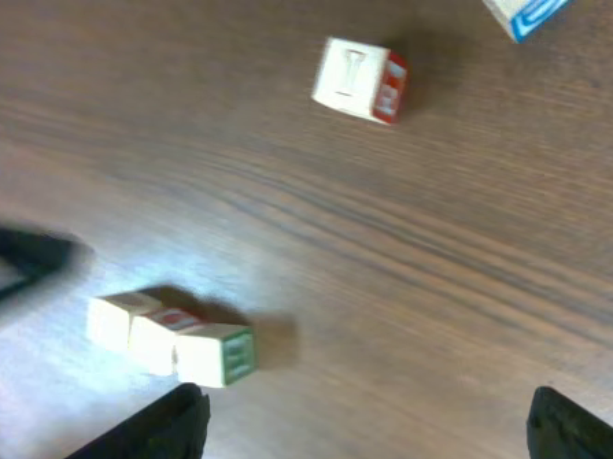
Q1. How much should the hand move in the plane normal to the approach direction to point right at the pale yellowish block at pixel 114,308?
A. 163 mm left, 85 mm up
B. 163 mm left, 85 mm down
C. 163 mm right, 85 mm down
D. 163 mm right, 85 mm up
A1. B. 163 mm left, 85 mm down

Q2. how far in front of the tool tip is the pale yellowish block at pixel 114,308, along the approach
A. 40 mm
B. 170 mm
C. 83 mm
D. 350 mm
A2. B. 170 mm

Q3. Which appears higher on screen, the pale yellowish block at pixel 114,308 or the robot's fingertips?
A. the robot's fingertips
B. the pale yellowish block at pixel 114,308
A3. B. the pale yellowish block at pixel 114,308

